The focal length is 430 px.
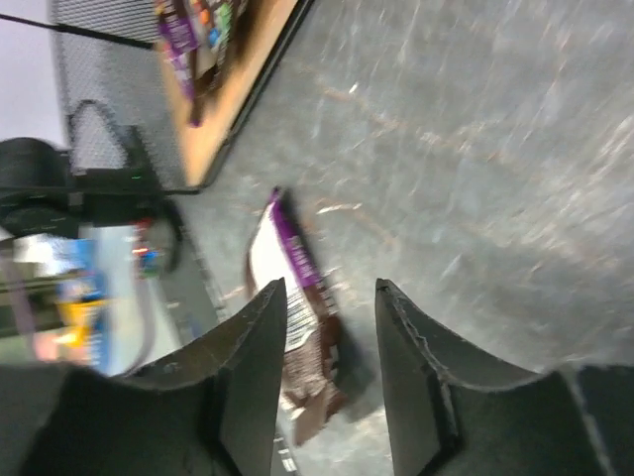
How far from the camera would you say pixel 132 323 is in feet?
2.03

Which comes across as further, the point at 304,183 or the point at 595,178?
the point at 304,183

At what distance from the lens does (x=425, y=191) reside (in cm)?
17.4

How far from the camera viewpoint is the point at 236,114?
0.29m

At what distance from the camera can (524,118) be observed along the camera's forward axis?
0.450 feet

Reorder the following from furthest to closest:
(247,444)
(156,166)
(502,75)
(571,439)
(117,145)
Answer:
1. (117,145)
2. (156,166)
3. (502,75)
4. (247,444)
5. (571,439)

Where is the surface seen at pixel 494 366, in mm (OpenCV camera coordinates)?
(31, 22, 73)

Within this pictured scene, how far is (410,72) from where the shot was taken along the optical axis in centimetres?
17.5

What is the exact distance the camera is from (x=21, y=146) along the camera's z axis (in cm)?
40.1

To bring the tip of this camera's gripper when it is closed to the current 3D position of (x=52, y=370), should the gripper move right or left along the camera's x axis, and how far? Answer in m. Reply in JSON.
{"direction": "left", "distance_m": 0.026}

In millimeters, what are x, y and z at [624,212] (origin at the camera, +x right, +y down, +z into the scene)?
(86, -7, 116)

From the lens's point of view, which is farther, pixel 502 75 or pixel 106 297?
pixel 106 297

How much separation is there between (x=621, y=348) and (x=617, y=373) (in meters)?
0.11

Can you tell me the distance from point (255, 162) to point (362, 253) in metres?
0.12

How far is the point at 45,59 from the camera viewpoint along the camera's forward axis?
24.88 inches

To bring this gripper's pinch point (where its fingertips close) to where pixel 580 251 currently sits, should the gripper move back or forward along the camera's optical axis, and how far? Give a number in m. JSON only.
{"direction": "back", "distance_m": 0.023}

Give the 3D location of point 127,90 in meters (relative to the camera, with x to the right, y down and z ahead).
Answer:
(-0.238, -0.185, 0.547)

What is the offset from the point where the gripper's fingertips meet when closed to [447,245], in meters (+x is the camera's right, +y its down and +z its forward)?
(0.047, -0.014, 0.017)

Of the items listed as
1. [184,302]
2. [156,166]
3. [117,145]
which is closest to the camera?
[184,302]

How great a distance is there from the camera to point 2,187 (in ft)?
1.24

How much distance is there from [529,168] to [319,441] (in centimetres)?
19.6

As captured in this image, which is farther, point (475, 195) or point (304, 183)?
point (304, 183)

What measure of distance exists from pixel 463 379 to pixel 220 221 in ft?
0.98

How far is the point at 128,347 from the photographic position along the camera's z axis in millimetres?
656

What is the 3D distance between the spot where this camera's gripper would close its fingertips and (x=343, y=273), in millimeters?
73

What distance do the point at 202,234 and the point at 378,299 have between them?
0.28 meters

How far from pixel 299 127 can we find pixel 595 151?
0.514 feet
